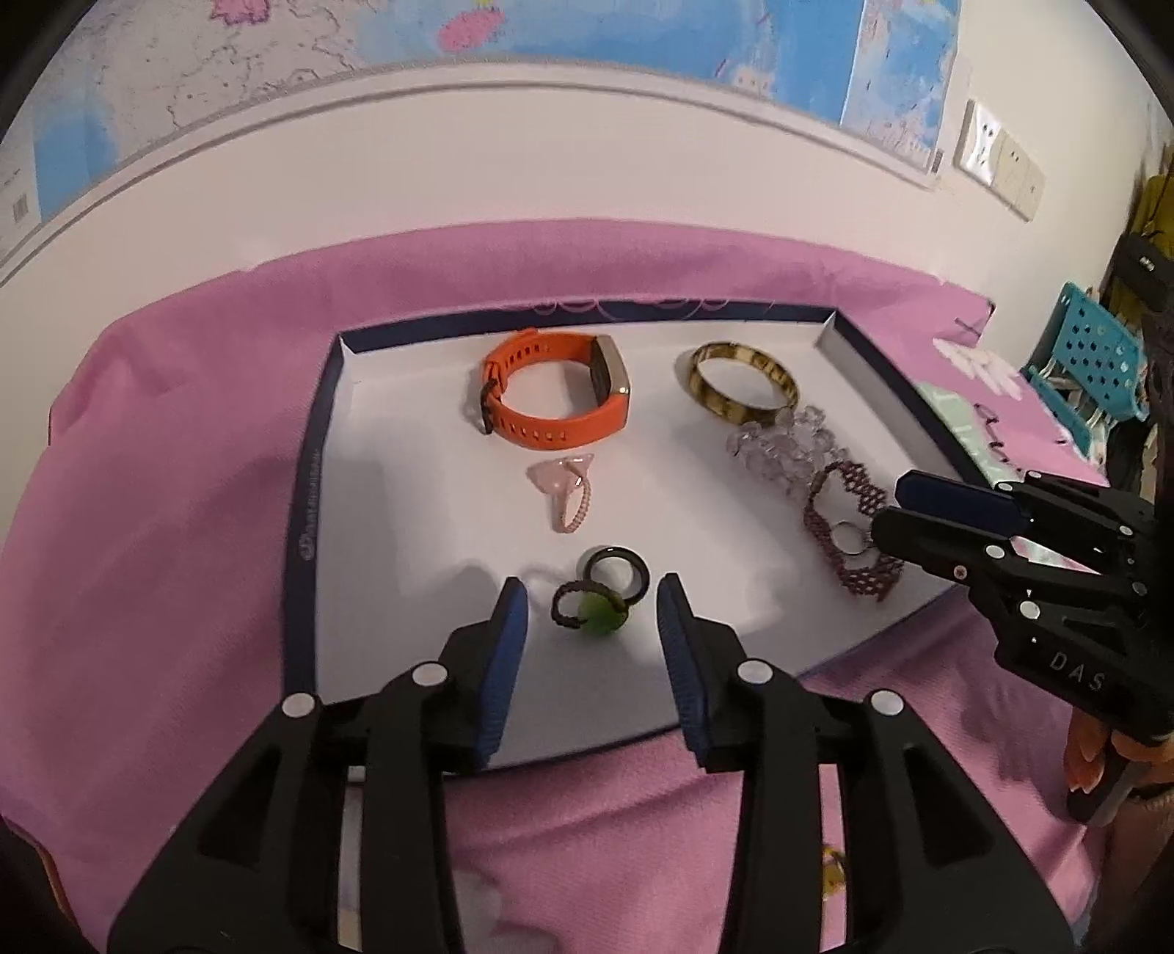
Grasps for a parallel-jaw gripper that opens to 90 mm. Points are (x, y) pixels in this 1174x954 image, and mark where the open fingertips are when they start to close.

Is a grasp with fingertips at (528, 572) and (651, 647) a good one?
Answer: No

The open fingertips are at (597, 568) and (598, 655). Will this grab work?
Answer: Yes

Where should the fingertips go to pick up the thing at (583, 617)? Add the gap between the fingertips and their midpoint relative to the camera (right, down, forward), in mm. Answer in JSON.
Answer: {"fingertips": [[586, 662], [591, 561]], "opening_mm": 36, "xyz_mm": [0, 43, 140]}

